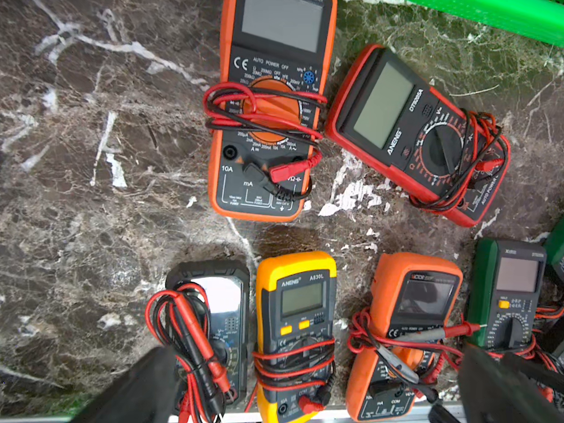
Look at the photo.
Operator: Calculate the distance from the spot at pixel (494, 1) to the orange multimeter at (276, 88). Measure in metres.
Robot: About 0.157 metres, straight-line.
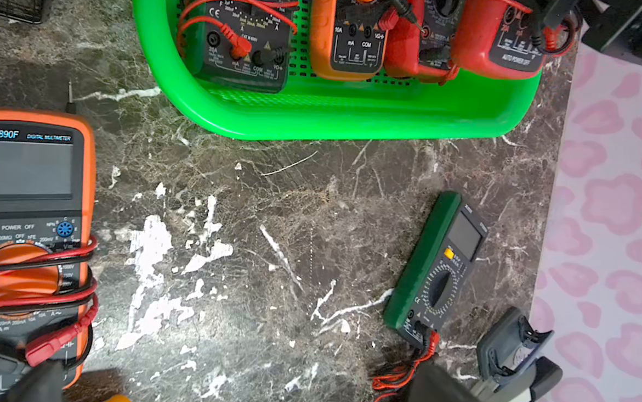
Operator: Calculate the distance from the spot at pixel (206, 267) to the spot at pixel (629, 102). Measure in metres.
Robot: About 0.718 metres, straight-line.
